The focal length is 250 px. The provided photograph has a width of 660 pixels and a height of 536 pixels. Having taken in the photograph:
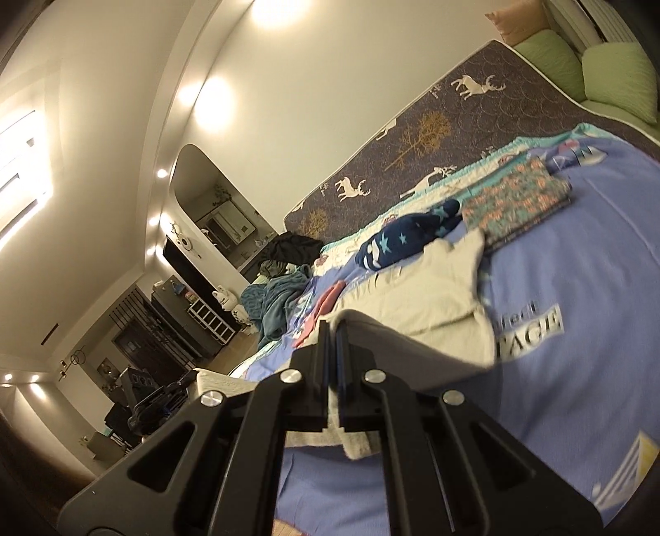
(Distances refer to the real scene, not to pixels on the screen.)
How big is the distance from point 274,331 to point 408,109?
1409 millimetres

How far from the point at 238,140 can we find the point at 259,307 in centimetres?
145.0

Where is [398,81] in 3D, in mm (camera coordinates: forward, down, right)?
(1178, -1063, 400)

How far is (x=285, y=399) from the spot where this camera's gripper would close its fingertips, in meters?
0.059

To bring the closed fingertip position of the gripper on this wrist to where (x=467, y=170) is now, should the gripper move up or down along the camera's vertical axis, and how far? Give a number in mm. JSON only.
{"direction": "up", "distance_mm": 410}

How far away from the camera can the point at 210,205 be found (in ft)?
13.197

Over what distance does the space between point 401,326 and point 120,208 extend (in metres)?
3.882

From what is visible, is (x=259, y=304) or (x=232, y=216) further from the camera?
(x=232, y=216)

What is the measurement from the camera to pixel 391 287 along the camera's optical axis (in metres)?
0.536

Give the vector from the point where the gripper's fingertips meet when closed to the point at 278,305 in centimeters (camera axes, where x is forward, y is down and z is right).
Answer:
(111.4, 18.4, -26.0)

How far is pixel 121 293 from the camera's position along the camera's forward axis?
12.481 ft

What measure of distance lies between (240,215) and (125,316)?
3.614 metres

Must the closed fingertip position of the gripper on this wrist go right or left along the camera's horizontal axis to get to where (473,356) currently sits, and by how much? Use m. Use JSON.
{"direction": "right", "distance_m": 0.164}

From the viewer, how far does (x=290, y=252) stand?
1.660 meters

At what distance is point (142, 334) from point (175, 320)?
1.343 meters

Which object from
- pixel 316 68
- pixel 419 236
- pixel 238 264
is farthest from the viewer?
pixel 238 264

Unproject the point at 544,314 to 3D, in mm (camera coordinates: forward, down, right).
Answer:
(205, 59, 241)

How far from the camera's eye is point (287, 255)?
1.659 metres

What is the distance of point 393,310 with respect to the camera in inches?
18.24

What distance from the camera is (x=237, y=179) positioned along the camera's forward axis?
2.197 m

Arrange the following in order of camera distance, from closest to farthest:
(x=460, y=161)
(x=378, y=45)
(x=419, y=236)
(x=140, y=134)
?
(x=419, y=236) → (x=460, y=161) → (x=378, y=45) → (x=140, y=134)

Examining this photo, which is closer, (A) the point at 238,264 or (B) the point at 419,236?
(B) the point at 419,236

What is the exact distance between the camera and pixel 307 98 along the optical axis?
58.85 inches

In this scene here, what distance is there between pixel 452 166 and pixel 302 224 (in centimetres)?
117.5

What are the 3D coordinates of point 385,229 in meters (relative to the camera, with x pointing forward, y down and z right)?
(0.690, -0.091, 0.154)

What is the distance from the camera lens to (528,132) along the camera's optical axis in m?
0.696

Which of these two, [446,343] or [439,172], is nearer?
[446,343]
